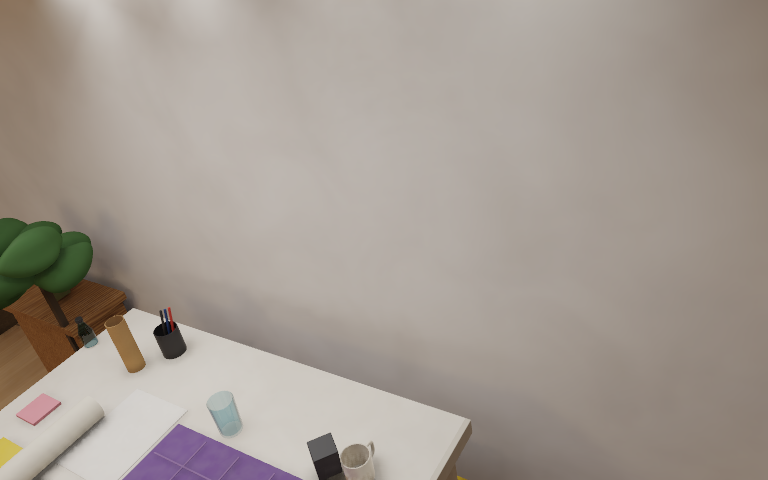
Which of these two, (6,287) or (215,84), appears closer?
(215,84)

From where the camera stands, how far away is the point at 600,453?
2.02 meters

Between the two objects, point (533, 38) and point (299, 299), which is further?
point (299, 299)

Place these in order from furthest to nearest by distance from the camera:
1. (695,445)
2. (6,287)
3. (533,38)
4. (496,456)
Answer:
1. (6,287)
2. (496,456)
3. (695,445)
4. (533,38)

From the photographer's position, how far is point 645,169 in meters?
1.45

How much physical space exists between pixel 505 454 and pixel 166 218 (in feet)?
5.31

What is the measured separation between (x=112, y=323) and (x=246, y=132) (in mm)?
856

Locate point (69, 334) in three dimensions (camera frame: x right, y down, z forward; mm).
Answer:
(-1439, 432, 2902)

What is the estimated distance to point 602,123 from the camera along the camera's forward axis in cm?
143.9

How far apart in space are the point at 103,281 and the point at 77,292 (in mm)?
137

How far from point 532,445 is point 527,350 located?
43.9cm

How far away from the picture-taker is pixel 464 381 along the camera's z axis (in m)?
2.18

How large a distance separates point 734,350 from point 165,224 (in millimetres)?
2100

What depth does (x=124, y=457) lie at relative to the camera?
1982 mm

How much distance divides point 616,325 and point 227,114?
135.9 centimetres

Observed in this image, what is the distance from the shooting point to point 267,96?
6.357ft

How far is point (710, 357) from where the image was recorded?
1.62 metres

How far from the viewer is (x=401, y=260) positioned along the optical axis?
2.02 m

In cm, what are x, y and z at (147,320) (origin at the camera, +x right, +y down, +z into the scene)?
(-96.6, 32.9, 259.1)

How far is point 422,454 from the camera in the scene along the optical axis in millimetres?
1818

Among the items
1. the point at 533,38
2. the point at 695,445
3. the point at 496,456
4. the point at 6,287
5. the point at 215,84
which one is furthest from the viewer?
the point at 6,287

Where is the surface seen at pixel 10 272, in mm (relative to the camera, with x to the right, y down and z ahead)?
(-1475, 128, 2504)

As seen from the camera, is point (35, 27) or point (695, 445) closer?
point (695, 445)
